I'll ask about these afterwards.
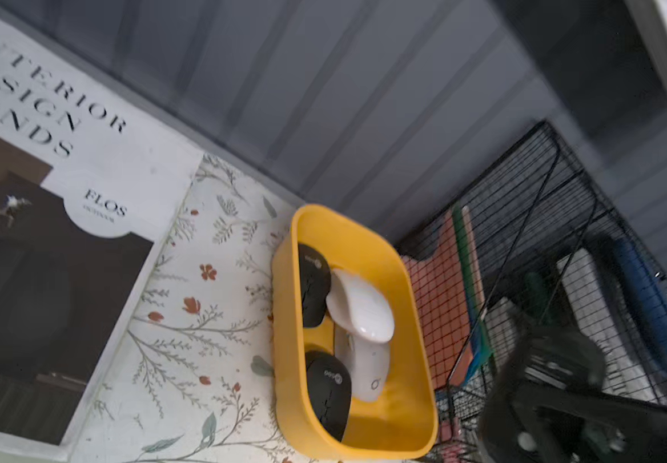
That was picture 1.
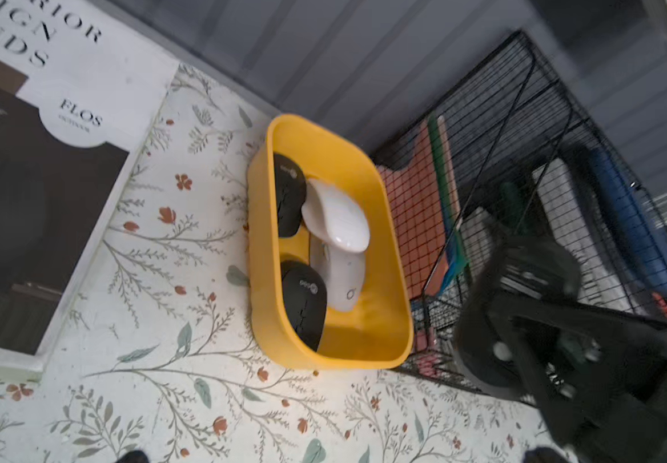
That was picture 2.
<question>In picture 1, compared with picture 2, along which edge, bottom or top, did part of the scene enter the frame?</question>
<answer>top</answer>
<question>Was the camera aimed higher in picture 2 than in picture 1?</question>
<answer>no</answer>
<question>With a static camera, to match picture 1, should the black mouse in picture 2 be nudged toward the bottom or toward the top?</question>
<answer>toward the bottom</answer>
